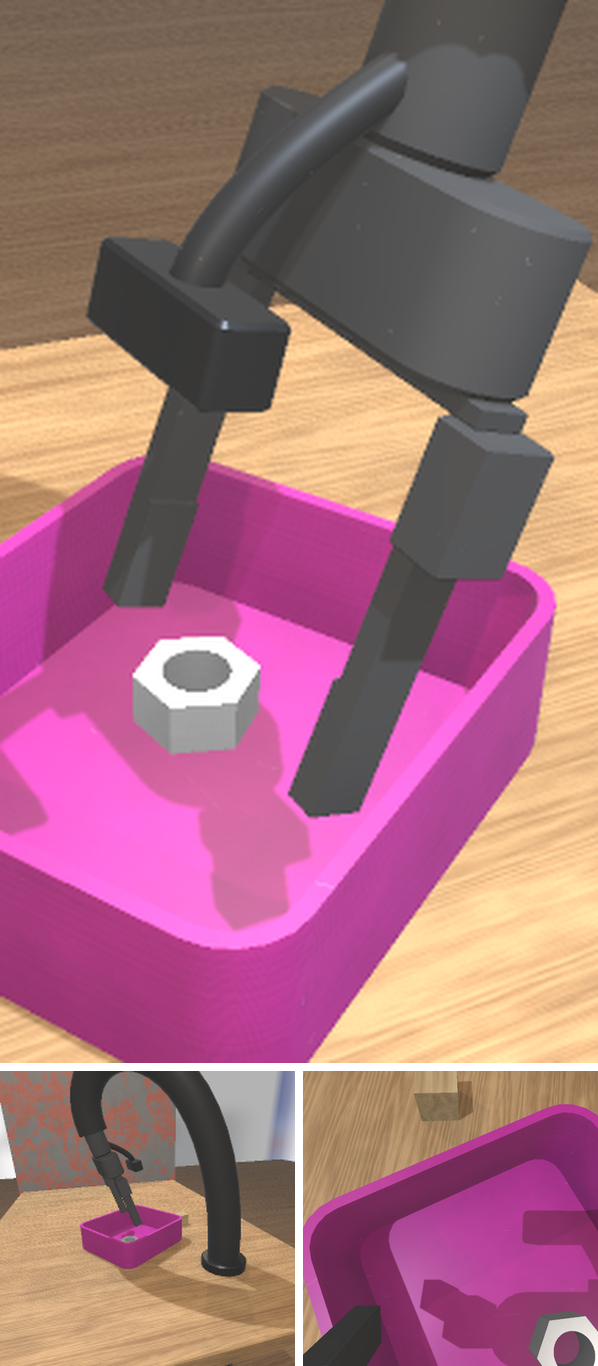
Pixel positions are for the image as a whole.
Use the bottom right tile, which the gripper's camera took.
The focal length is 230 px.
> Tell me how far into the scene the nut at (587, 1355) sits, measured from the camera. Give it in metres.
Somewhere near 0.138 m.
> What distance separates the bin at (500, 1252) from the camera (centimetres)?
Estimated at 16.8 cm.
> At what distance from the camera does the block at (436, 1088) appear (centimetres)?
17.1 cm or so.
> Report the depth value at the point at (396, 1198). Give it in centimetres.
The camera is 14.3 cm from the point at (396, 1198).
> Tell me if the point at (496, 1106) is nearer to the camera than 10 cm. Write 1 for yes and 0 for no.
0
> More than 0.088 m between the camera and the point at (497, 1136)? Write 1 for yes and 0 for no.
1
